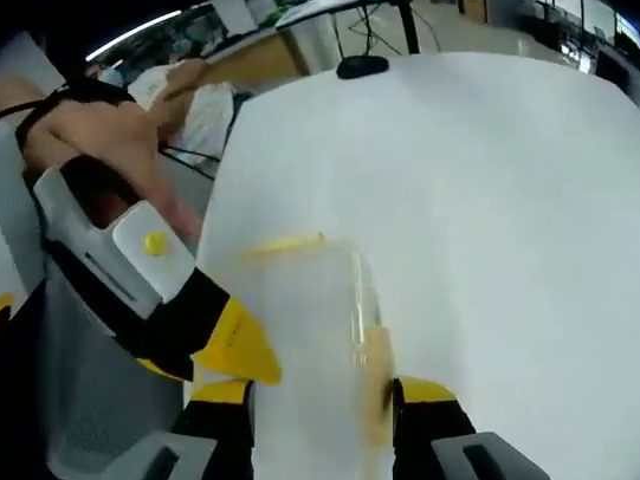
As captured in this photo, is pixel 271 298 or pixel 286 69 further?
pixel 286 69

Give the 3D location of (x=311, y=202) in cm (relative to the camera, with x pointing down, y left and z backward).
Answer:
(-4.0, 0.9, -26.7)

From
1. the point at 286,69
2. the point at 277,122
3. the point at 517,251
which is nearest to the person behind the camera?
the point at 517,251

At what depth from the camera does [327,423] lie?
156mm

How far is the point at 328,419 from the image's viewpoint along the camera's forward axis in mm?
158

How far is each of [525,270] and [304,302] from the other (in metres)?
0.200

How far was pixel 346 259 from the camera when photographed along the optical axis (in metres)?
0.221

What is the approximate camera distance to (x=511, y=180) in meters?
0.202

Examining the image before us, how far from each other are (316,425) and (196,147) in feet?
2.577

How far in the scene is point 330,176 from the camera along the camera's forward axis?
278 millimetres

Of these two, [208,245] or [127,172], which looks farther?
[208,245]

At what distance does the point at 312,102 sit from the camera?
384 mm

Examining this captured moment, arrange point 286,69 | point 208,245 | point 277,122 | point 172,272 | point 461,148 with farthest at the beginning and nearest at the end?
1. point 286,69
2. point 277,122
3. point 208,245
4. point 461,148
5. point 172,272

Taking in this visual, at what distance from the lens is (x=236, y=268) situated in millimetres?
259

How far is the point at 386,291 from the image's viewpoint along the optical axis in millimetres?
196

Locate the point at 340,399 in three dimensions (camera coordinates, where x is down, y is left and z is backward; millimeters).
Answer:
(122, -16, -164)

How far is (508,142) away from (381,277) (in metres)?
0.236

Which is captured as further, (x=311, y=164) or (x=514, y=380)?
(x=311, y=164)

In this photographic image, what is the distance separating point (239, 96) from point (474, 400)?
93.3 cm

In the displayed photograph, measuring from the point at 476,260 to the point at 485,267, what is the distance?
1.0 cm

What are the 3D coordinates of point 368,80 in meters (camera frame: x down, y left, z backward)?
(-0.285, -0.084, -0.375)

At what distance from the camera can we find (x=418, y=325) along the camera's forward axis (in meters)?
0.173

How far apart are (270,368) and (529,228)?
9.56 inches
